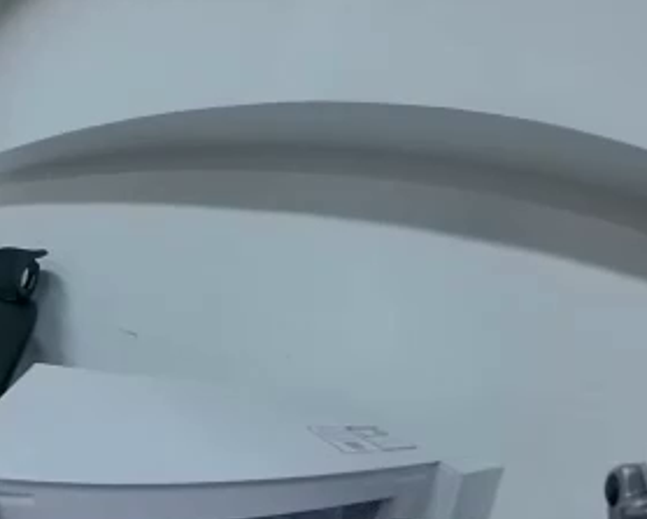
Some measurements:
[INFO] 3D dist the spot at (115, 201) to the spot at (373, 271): 82.9 centimeters
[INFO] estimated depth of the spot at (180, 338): 81.6 centimeters
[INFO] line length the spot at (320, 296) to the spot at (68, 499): 60.5 centimeters
